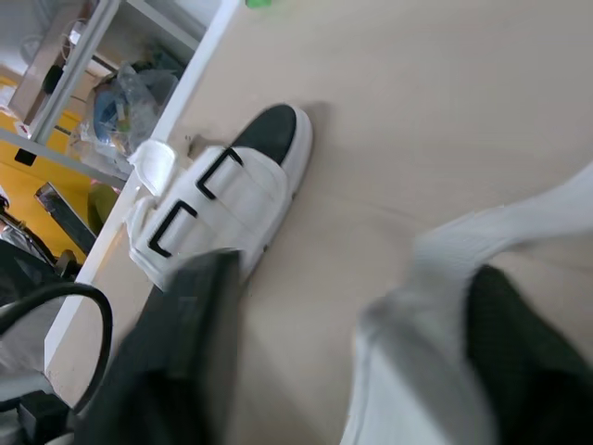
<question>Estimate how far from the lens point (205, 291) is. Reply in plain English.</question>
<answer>Point (205, 291) sits about 2.8 in away.</answer>
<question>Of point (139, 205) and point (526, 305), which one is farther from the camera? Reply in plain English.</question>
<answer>Point (139, 205) is further away.</answer>
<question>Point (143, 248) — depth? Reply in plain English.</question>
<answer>Around 9.2 in.</answer>
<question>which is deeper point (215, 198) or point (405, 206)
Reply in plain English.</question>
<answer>Point (215, 198), I'd say.</answer>
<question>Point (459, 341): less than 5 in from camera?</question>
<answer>Yep</answer>
